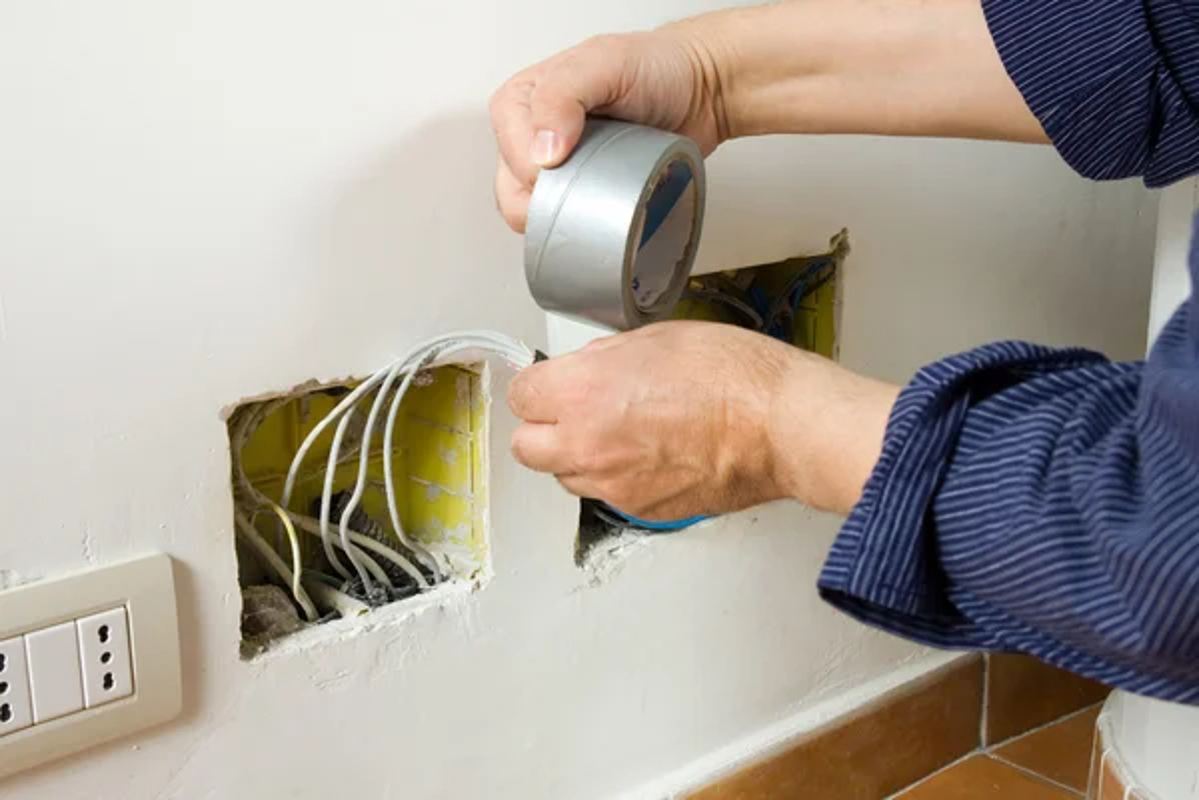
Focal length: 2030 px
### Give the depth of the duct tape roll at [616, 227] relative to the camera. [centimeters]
96.4 centimetres

